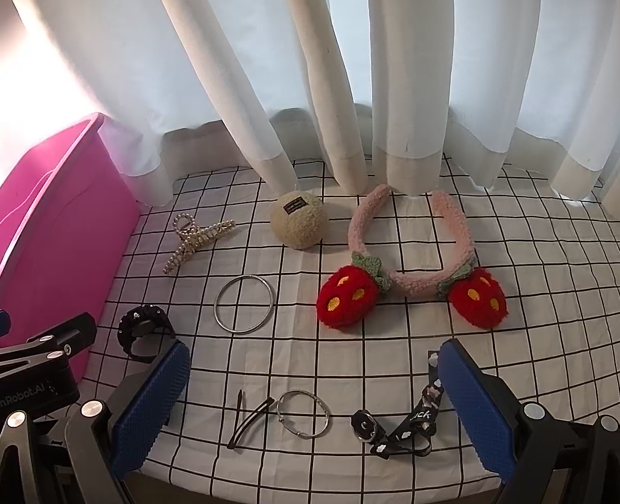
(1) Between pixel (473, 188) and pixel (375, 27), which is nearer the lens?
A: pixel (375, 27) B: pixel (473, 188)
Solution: A: pixel (375, 27)
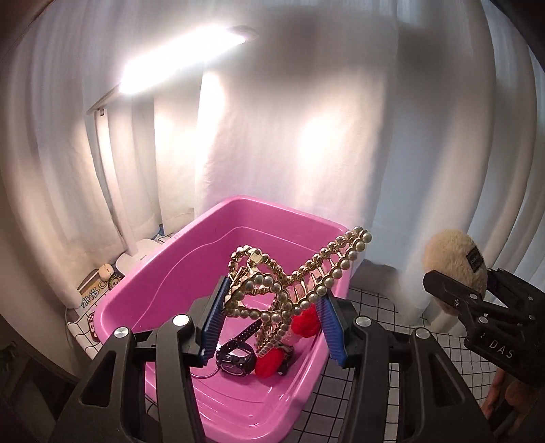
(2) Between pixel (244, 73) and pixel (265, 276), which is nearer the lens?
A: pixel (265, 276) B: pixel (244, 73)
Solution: A: pixel (265, 276)
